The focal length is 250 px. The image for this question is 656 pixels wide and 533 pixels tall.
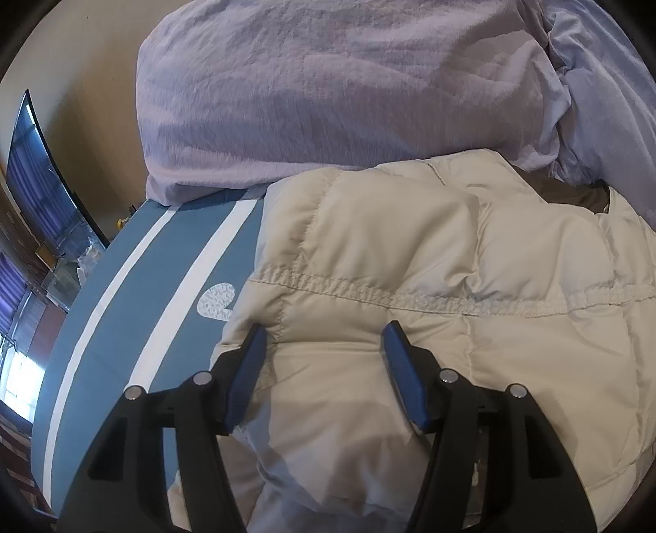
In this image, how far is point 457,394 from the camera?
2.55 inches

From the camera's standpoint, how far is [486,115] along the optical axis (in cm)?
17.7

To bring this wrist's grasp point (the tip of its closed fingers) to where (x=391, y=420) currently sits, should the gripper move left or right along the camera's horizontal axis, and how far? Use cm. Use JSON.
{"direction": "right", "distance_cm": 2.7}

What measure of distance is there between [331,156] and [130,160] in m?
0.641

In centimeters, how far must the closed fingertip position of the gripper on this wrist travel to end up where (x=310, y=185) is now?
8.4

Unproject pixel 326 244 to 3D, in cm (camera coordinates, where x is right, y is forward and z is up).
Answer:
(0.0, 12.2, 1.1)

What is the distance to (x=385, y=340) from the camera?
0.366ft

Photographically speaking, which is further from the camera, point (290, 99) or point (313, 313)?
point (290, 99)

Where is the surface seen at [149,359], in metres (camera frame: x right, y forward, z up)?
(-0.138, 0.150, -0.072)

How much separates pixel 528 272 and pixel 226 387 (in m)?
0.138

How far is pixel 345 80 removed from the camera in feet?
0.581

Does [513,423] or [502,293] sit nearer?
[513,423]

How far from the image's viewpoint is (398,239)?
0.122 meters

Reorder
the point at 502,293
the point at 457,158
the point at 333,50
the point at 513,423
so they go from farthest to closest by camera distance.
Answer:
the point at 457,158
the point at 333,50
the point at 502,293
the point at 513,423

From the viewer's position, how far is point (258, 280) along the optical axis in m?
0.118

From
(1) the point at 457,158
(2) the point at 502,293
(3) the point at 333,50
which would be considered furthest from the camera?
(1) the point at 457,158

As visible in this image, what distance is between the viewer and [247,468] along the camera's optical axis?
0.273ft

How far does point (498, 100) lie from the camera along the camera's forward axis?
162 millimetres

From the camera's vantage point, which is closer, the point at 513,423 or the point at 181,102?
the point at 513,423

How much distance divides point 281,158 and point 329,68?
10.9 cm

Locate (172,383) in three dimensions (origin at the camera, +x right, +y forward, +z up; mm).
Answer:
(-107, 136, -80)

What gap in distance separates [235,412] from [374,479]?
6.0 centimetres

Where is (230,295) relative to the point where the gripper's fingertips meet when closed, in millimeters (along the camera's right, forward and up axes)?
(-72, 50, 13)

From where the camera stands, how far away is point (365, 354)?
0.369 feet

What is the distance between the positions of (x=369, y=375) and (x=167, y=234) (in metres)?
0.275

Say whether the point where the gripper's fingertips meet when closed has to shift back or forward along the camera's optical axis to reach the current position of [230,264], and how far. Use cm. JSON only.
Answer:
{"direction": "forward", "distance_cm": 7.1}

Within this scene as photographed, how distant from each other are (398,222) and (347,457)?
0.111 m
